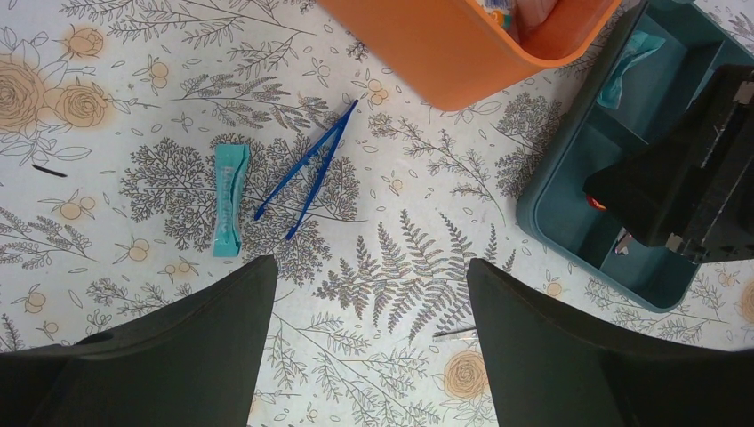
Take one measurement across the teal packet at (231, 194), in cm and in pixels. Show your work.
Physical span ≈ 7.4 cm
Endpoints: (230, 256), (232, 145)
Apparent span = √((232 − 230)² + (256 − 145)²) = 111 px
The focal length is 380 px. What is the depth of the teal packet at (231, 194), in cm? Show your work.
Depth = focal length × physical span / apparent span = 380 × 7.4 / 111 = 25.3 cm
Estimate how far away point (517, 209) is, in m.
0.295
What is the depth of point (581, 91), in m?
0.293
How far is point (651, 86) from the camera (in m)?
0.313
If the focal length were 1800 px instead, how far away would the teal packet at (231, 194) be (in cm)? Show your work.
Depth = focal length × physical span / apparent span = 1800 × 7.4 / 111 = 120.0 cm
